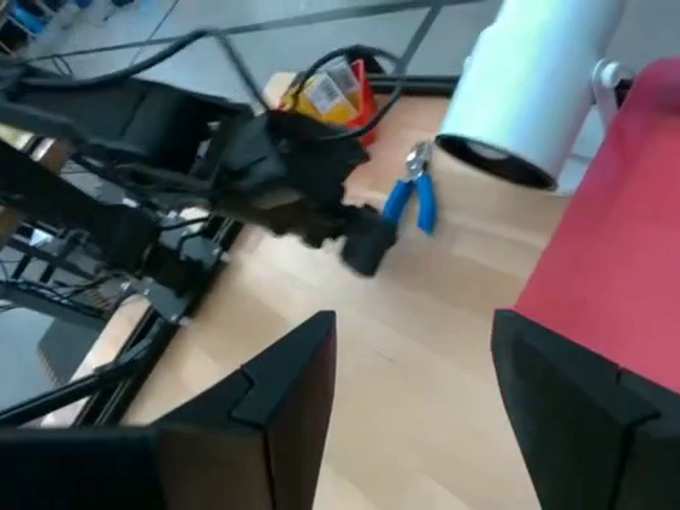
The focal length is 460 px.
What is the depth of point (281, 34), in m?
2.954
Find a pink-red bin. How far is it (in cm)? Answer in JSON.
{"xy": [662, 255], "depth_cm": 36.2}
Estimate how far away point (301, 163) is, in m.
0.319
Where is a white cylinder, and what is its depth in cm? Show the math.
Pixel: (527, 78)
Edge pixels: (471, 53), (592, 101)
Apparent size = sqrt((592 - 471)^2 + (101 - 53)^2) = 130 px
Real size ≈ 9.9 cm
Depth = focal length * real size / apparent size = 460 * 9.9 / 130 = 35.0 cm
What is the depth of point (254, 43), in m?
3.110
